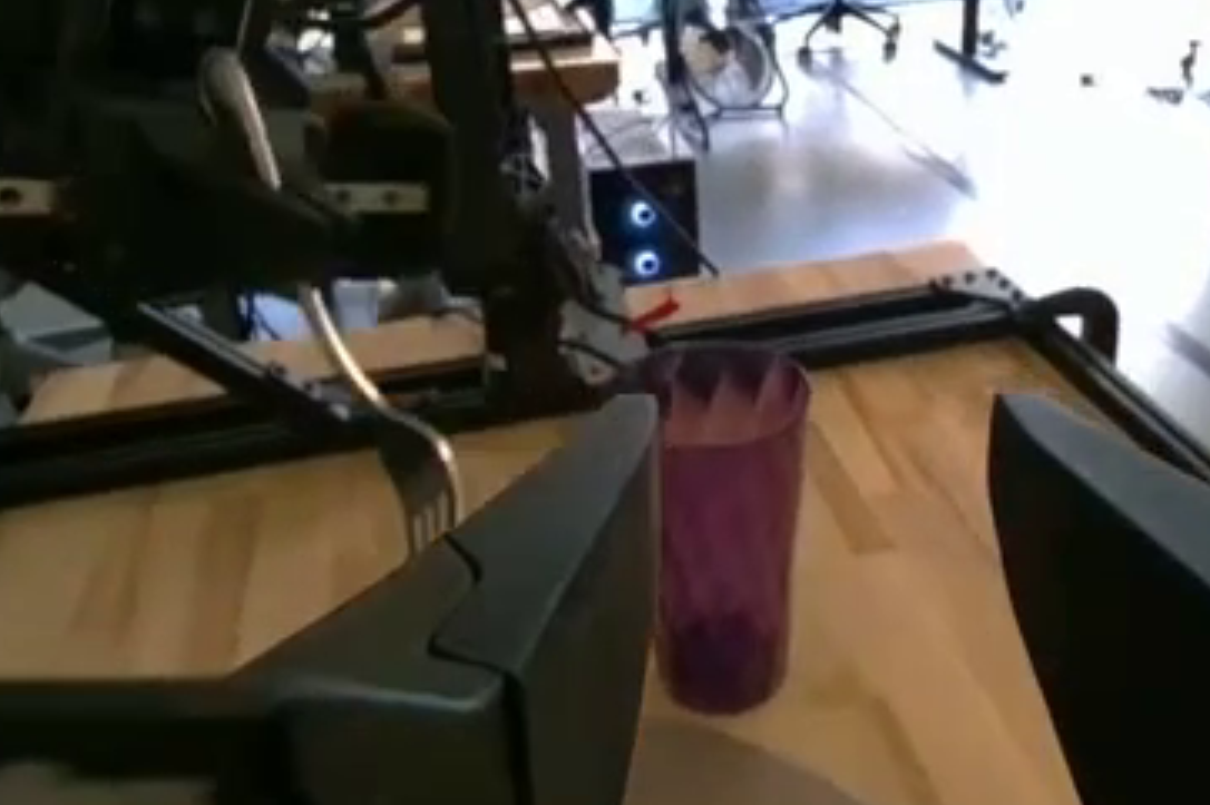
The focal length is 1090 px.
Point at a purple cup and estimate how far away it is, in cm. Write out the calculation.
Pixel: (733, 389)
Opposite edges: (720, 346), (748, 709)
Apparent size = √((748 - 720)² + (709 - 346)²) = 364 px
Real size ≈ 16.9 cm
Distance = focal length · real size / apparent size = 1090 · 16.9 / 364 = 50.6 cm
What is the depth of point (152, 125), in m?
0.302
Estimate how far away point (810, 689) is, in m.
0.518
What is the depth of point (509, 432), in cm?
73.1
